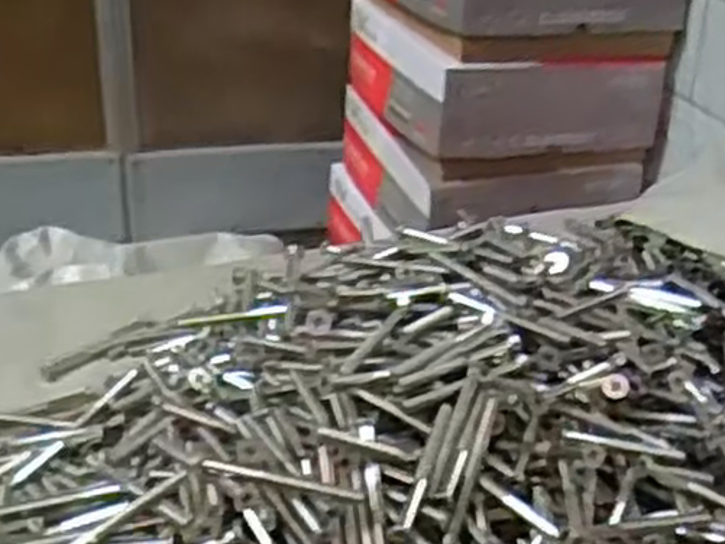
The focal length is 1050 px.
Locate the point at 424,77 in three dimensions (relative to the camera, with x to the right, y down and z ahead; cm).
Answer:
(7.2, -22.5, 121.1)

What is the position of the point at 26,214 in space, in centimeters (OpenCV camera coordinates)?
(-50.6, -8.7, 161.9)

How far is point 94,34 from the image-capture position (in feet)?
5.05

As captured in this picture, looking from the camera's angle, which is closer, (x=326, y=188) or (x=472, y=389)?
(x=472, y=389)

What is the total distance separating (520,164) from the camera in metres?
1.23

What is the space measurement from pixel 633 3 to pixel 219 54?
2.047 ft

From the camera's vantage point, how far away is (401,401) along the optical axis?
536mm

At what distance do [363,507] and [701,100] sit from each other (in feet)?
2.83

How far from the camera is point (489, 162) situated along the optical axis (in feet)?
4.01

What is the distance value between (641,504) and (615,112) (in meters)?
0.76

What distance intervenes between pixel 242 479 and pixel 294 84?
44.66 inches

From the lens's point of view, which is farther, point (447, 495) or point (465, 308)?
point (465, 308)

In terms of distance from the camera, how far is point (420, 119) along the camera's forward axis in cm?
123.3

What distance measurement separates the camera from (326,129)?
62.00 inches

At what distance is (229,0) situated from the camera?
1517 millimetres

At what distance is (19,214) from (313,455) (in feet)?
4.02

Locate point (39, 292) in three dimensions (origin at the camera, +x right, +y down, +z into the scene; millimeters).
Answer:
(-234, 15, 780)

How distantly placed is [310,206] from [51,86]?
415mm

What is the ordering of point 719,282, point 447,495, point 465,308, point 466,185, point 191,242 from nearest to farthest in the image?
point 447,495
point 465,308
point 719,282
point 466,185
point 191,242

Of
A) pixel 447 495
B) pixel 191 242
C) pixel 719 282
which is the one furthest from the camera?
pixel 191 242

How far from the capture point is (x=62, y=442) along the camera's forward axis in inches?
23.56

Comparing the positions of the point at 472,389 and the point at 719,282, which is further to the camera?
the point at 719,282

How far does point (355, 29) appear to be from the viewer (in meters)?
1.44
